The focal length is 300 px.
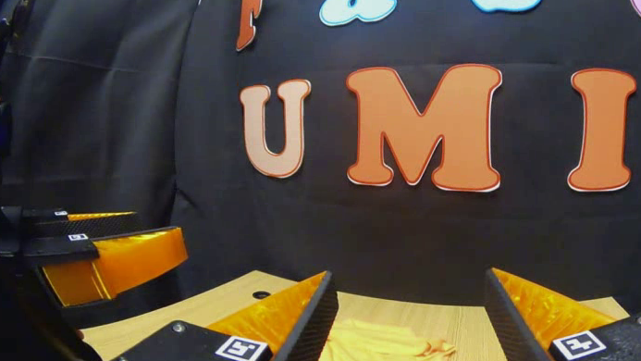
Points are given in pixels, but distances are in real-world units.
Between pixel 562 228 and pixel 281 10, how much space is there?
0.994 meters

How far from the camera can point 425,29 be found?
1.803 ft

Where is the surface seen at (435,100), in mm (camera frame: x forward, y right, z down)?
(564, 236, -190)

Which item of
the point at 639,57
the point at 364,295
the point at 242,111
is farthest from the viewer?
the point at 242,111

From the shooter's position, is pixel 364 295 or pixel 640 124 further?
pixel 364 295

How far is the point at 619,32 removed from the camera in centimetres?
30.6

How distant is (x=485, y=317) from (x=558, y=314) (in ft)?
2.147

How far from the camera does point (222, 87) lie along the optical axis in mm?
899

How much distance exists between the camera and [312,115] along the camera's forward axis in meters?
0.736

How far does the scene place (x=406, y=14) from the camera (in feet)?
1.855

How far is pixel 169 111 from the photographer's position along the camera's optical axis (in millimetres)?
938

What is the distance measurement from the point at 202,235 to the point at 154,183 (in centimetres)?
26.3

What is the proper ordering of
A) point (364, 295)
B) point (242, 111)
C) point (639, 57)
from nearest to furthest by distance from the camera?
point (639, 57) < point (364, 295) < point (242, 111)

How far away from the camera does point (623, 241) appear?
39.2 centimetres

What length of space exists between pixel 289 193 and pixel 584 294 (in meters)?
0.843

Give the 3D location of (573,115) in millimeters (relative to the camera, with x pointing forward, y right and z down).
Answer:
(415, 495, -137)

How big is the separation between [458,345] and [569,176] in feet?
1.543

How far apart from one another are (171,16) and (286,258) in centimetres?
112.3

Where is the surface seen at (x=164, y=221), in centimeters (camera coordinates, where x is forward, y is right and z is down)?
(93.7, -56.4, 17.6)

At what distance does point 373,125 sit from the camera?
0.647 m

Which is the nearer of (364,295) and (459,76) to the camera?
(459,76)

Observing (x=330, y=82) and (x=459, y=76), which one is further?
(x=330, y=82)

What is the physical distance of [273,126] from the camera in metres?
0.818
